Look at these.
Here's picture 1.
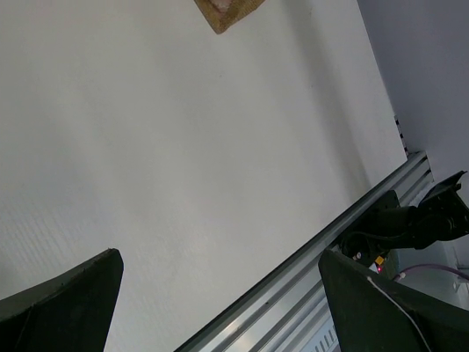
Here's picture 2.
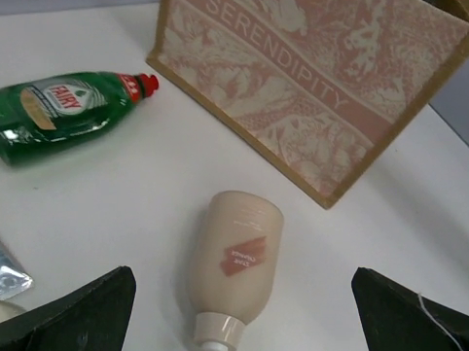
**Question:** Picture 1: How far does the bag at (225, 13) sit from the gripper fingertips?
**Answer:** about 0.332 metres

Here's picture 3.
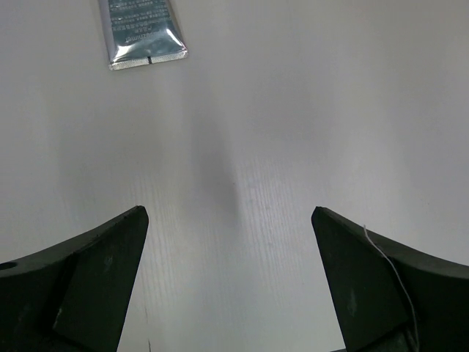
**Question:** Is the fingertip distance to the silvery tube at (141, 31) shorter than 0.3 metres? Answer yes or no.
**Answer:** yes

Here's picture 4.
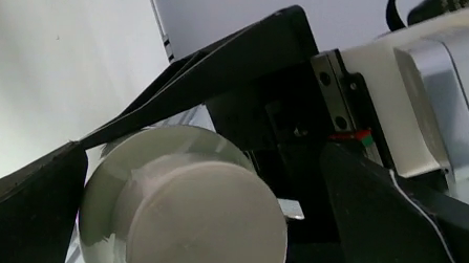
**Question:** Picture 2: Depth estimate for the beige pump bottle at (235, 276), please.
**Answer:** about 0.357 metres

